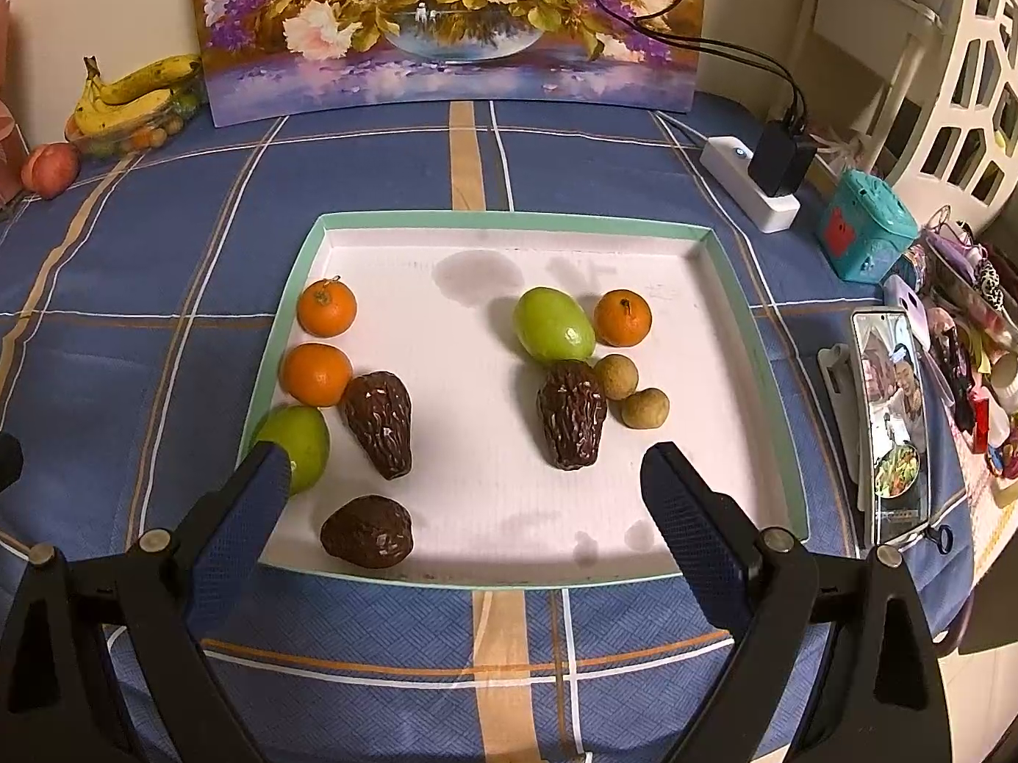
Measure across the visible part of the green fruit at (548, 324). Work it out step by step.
Actual span ~ 4.1 cm
Opposite edges: (515, 327), (589, 321)
Apparent span = sqrt((589 - 515)**2 + (327 - 321)**2) = 74 px
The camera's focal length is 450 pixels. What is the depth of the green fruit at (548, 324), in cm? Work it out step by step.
Depth = focal length * actual span / apparent span = 450 * 4.1 / 74 = 24.9 cm
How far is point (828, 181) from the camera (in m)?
0.407
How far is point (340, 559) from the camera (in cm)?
19.4
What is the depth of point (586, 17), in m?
0.396
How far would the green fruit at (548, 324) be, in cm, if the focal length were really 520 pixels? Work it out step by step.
Depth = focal length * actual span / apparent span = 520 * 4.1 / 74 = 28.8 cm
